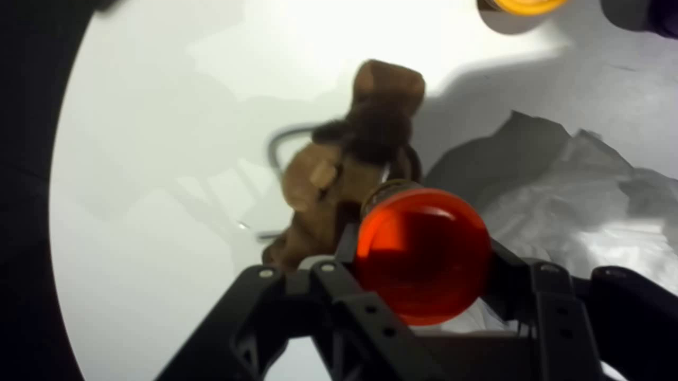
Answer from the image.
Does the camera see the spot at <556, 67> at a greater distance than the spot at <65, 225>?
No.
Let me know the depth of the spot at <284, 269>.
26.8 centimetres.
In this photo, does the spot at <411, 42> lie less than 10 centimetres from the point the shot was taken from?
No.
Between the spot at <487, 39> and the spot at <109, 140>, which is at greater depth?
The spot at <109, 140>.
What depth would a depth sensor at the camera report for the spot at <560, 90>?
26.8 centimetres.
